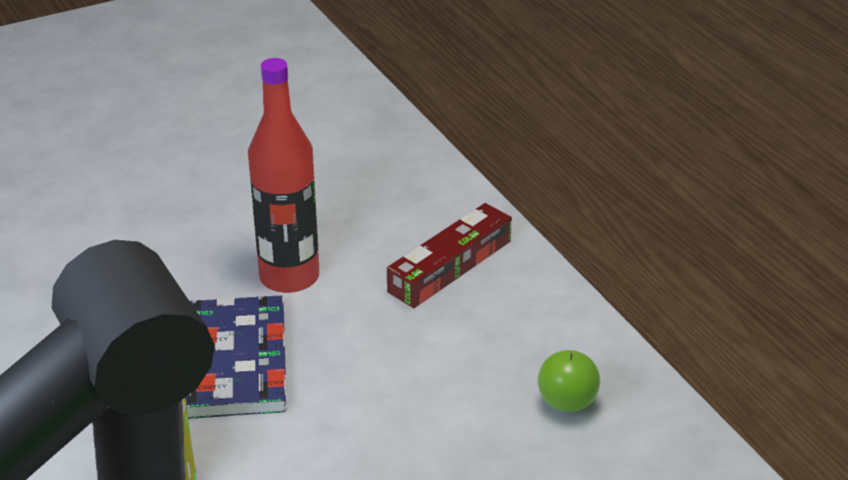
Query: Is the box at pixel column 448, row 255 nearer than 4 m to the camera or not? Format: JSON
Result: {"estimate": true}
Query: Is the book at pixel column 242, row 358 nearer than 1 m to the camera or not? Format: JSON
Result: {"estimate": false}
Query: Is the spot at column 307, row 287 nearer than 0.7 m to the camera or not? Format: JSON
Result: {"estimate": false}
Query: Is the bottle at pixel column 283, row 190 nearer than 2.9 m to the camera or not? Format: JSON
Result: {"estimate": true}
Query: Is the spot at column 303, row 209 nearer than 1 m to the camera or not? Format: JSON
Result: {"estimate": false}
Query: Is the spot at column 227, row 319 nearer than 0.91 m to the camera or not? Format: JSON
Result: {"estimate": false}
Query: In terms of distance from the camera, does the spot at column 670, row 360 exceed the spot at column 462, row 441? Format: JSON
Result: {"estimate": true}
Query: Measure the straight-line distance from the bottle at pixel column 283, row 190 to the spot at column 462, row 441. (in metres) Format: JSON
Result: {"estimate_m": 0.36}
